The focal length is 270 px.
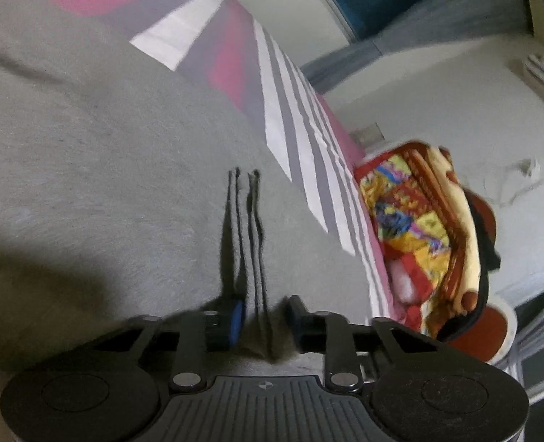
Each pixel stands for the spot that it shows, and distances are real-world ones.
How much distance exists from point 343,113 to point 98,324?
2.26 meters

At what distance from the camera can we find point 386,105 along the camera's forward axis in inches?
70.43

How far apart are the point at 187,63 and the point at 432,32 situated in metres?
2.13

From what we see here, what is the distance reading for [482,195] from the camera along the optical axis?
1106mm

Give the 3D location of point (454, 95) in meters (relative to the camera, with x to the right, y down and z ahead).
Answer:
(1.301, -0.920, 1.443)

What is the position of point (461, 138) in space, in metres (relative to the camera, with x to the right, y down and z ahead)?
(1.169, -0.529, 1.309)

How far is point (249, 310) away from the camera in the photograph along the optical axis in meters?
0.14

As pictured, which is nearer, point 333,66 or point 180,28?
point 180,28

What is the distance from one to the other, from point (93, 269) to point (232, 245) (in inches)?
3.58

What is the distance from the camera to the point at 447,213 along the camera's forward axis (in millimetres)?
734

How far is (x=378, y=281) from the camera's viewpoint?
22.42 inches

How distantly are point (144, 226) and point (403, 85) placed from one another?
227.1cm

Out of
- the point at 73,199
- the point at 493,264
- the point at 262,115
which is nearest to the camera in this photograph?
the point at 73,199

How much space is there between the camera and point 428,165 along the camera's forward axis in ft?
2.82

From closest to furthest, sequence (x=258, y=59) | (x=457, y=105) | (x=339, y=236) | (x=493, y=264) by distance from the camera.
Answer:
(x=339, y=236)
(x=258, y=59)
(x=493, y=264)
(x=457, y=105)

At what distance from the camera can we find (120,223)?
107mm

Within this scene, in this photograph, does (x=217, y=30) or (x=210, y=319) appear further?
(x=217, y=30)

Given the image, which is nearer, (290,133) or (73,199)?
(73,199)

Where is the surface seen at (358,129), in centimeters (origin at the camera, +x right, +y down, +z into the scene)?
(63.2, -67.9, 183.5)

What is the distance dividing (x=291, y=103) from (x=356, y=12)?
5.307 feet

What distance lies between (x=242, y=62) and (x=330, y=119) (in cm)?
72.9

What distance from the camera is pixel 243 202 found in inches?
7.55

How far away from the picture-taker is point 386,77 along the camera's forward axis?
1806 mm
